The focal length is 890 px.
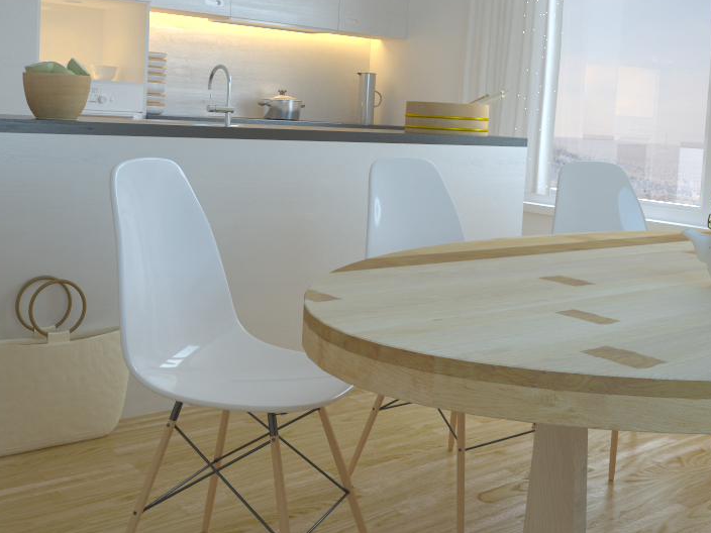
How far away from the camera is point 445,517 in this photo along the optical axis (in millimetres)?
2368

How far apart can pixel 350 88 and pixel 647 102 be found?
2269 millimetres

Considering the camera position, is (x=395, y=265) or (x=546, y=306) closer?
(x=546, y=306)

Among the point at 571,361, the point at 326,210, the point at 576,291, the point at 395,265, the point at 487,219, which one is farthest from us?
the point at 487,219

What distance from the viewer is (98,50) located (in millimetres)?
5083

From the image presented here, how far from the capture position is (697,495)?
2590 mm

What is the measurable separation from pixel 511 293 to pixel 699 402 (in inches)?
19.4

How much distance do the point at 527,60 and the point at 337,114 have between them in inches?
63.4

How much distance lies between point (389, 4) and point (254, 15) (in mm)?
1081

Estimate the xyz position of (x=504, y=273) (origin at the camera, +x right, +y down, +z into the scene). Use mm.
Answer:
(288, 12, 1739)

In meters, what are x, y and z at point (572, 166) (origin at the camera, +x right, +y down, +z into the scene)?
(0.74, -0.34, 3.02)

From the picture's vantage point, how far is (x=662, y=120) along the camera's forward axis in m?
4.67

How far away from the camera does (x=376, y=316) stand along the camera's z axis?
1.31 m

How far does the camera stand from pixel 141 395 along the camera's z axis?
2.98 metres

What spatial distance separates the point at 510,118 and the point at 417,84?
38.2 inches

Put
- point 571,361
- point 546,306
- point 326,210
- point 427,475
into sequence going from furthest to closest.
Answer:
1. point 326,210
2. point 427,475
3. point 546,306
4. point 571,361

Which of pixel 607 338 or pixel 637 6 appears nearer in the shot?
pixel 607 338

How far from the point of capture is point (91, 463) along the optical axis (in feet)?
8.47

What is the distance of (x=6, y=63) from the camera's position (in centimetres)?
423

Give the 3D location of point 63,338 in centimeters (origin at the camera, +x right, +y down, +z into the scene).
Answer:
(-84, 21, 262)

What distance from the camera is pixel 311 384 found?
1.88 meters

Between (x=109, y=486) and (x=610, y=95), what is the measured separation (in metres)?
3.57

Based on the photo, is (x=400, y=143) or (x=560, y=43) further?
(x=560, y=43)
